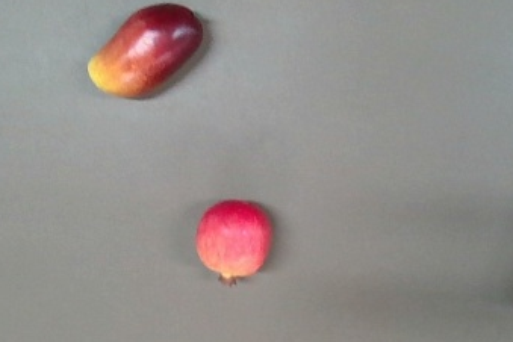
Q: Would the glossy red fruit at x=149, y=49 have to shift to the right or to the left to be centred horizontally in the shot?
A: right
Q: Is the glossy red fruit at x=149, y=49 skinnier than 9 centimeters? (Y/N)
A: Y
